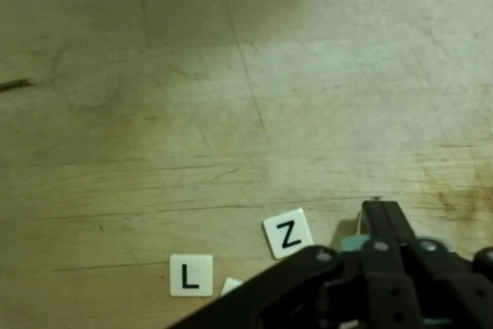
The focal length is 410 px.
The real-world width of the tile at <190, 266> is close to 1.9 cm.
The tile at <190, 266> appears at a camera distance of 18.3 cm.
